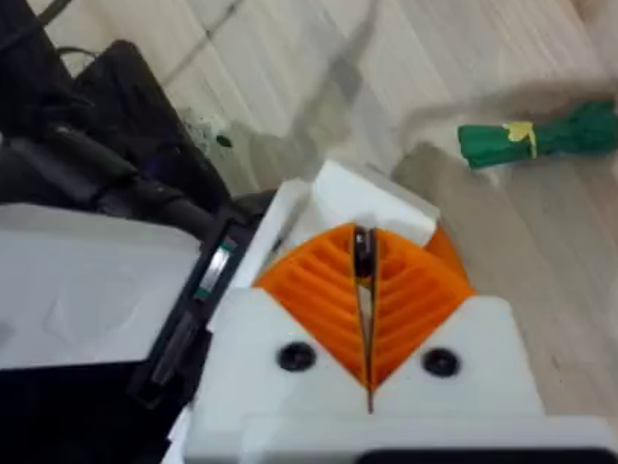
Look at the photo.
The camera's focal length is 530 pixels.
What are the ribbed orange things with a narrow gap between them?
The gripper's fingers
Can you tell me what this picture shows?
A white gripper with ribbed orange fingers is seen from above over a pale wood-grain surface, with a green bundle wrapped in a yellow band lying to the right and dark equipment on the left.
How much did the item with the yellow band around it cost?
Can't tell from the photo
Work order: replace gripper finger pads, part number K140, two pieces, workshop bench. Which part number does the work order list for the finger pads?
K140
Which is further off, the green vegetable at <541, 138> or point <326, 224>? Reply in plain English.
Of the green vegetable at <541, 138> and point <326, 224>, the more distant from the viewpoint is the green vegetable at <541, 138>.
